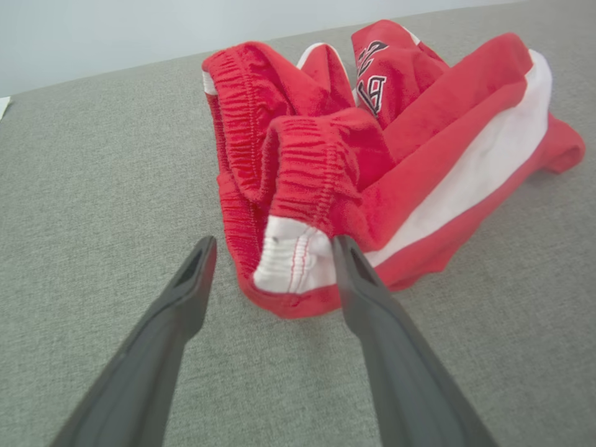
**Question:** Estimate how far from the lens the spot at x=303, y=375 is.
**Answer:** 143 mm

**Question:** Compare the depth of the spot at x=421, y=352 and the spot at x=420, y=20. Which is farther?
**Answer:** the spot at x=420, y=20

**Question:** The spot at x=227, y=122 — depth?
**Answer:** 150 mm

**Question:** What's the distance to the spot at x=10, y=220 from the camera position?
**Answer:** 188 mm

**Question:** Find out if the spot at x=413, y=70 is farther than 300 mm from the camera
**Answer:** no

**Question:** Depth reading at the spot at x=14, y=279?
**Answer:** 163 mm

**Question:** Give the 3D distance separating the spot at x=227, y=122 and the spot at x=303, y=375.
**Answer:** 130 mm

